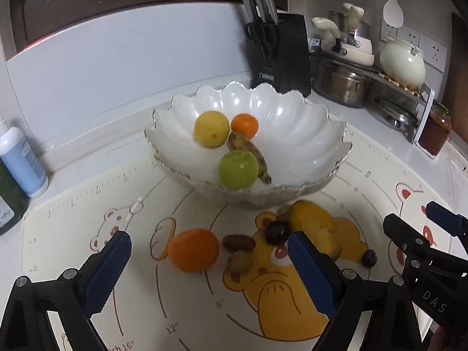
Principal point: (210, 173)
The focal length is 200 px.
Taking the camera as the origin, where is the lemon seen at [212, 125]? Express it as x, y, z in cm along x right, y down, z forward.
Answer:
(0.4, -7.3, 27.9)
